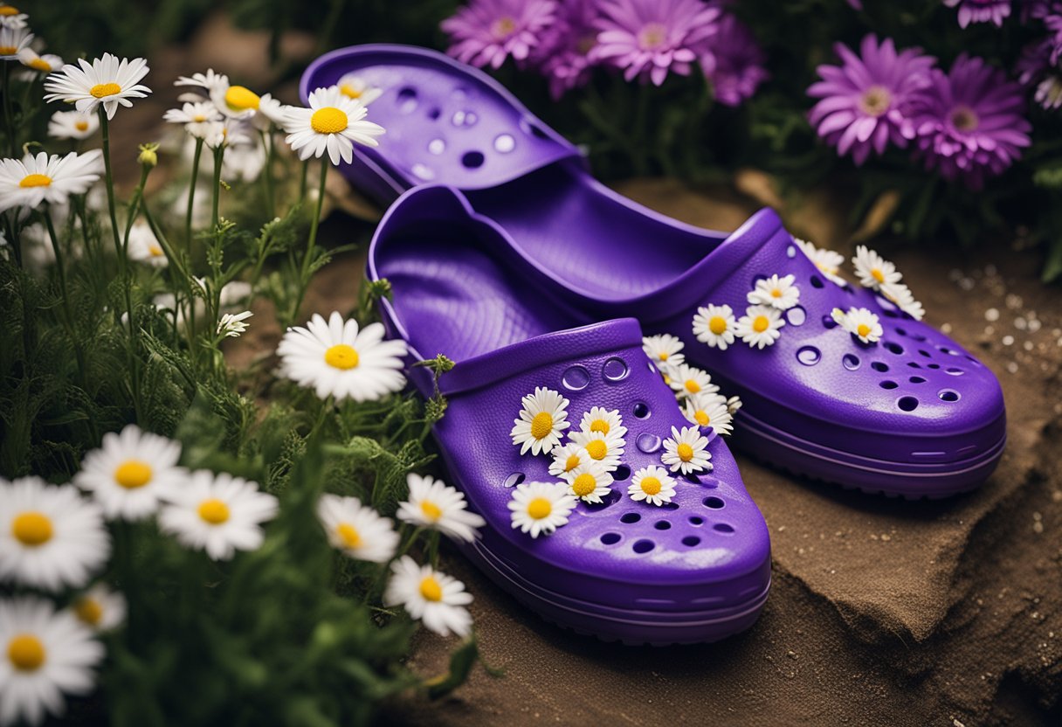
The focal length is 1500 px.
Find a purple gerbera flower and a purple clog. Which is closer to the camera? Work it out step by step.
Purple gerbera flower: pixel (971, 121), depth ≈ 60.4 cm
Purple clog: pixel (696, 285), depth ≈ 54.4 cm
Compare the depths: 54.4 < 60.4
Closer to the camera: purple clog
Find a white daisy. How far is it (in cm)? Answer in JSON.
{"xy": [342, 358], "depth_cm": 43.7}
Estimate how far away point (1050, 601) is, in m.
0.523
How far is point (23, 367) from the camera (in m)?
0.492
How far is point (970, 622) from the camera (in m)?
0.513
